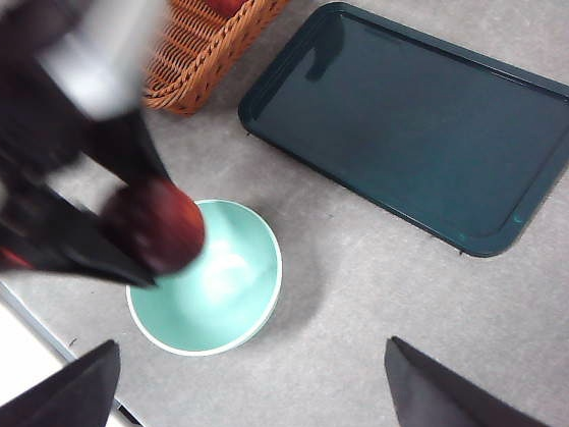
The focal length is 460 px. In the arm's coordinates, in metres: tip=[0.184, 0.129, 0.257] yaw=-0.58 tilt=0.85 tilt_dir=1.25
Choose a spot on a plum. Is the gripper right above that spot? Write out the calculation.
Plum: pixel (154, 223)
Spot straight below the gripper: (342, 422)
Gap right in the image ~ -0.068 m
Gap up in the image ~ 0.078 m
Image right, in the arm's axes = (cos(yaw), sin(yaw)) = (cos(-0.58), sin(-0.58)) = (0.836, -0.548)
Image up, in the arm's axes = (-sin(yaw), cos(yaw)) = (0.548, 0.836)
Move = gap right * image right + gap up * image up = -0.068 * (0.836, -0.548) + 0.078 * (0.548, 0.836) = (-0.014, 0.102) m
Target = tip + move = (0.184, 0.129) + (-0.014, 0.102) = (0.170, 0.231) m
Distance to move = sqrt((-0.014)**2 + 0.102**2) = 0.103 m
Lined up (within 0.02 m)? 0.103 >= 0.02, so no
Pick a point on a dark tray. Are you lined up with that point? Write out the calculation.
Dark tray: pixel (417, 131)
Spot straight below the gripper: (342, 422)
Gap right in the image ~ 0.081 m
Gap up in the image ~ 0.229 m
Image right, in the arm's axes = (cos(yaw), sin(yaw)) = (cos(-0.58), sin(-0.58)) = (0.836, -0.548)
Image up, in the arm's axes = (-sin(yaw), cos(yaw)) = (0.548, 0.836)
Move = gap right * image right + gap up * image up = 0.081 * (0.836, -0.548) + 0.229 * (0.548, 0.836) = (0.193, 0.147) m
Target = tip + move = (0.184, 0.129) + (0.193, 0.147) = (0.377, 0.276) m
Distance to move = sqrt(0.193**2 + 0.147**2) = 0.243 m
Lined up (within 0.02 m)? 0.243 >= 0.02, so no
